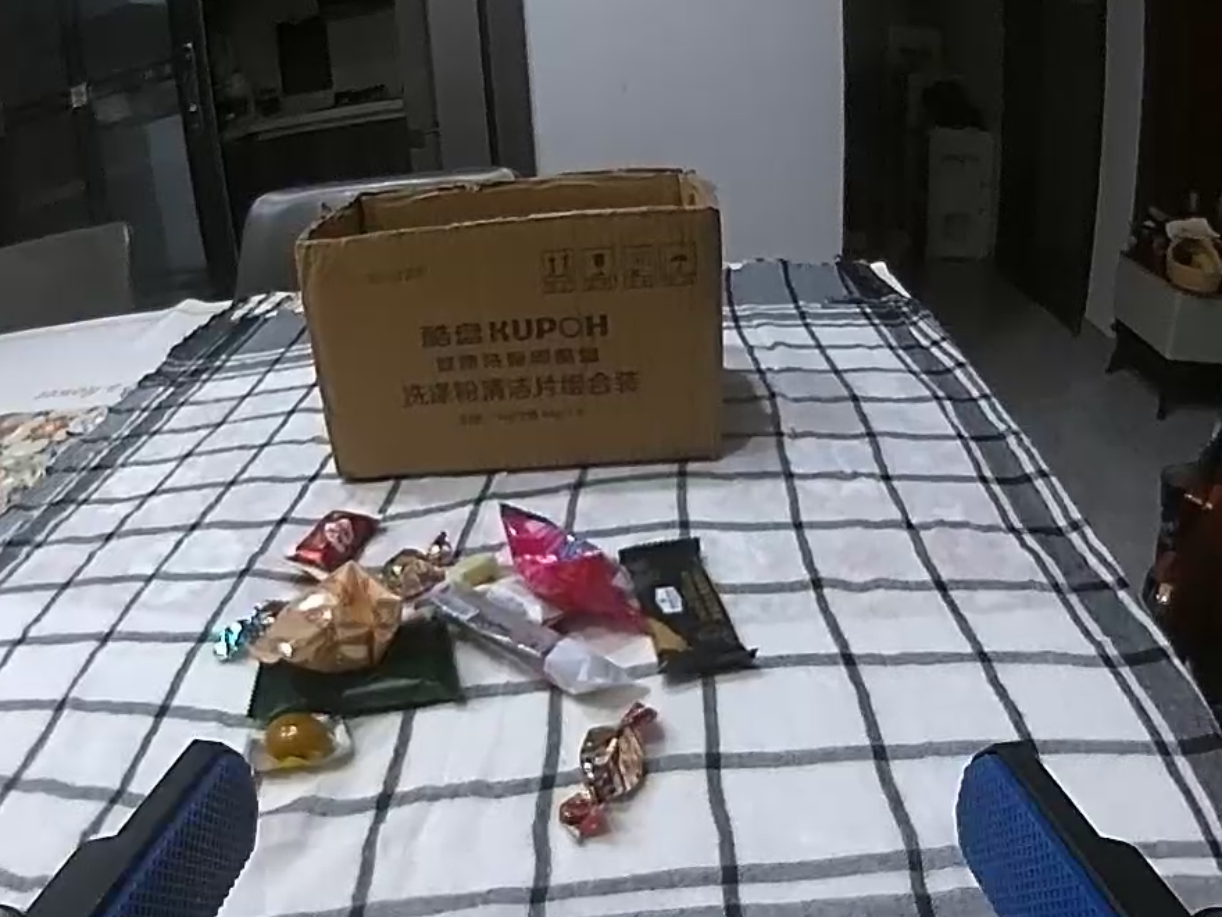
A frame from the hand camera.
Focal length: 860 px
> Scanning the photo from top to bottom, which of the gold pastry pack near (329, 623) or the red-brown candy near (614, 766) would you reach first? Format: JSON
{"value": "the gold pastry pack"}
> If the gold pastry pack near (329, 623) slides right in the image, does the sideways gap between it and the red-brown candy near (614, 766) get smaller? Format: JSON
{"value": "yes"}
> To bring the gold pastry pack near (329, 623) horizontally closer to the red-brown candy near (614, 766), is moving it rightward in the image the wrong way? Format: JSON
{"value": "no"}
